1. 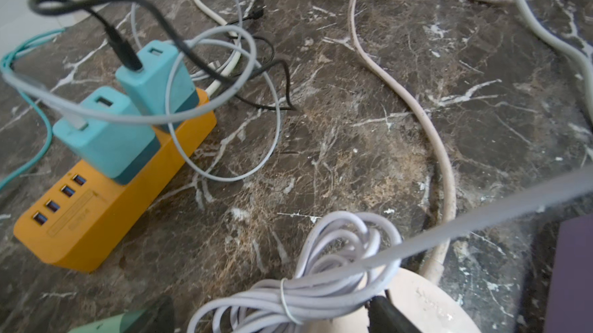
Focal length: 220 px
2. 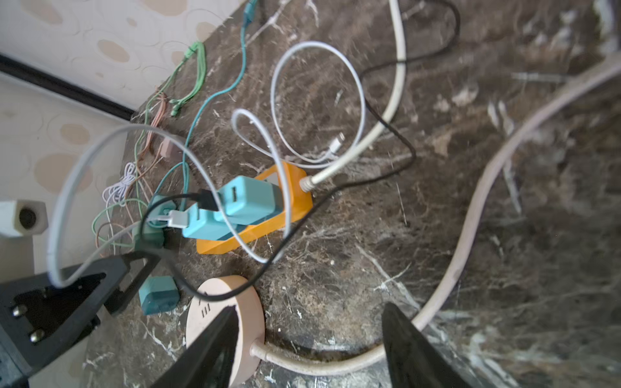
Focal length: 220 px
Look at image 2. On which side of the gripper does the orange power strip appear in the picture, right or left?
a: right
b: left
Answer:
b
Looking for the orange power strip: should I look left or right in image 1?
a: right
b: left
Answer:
b
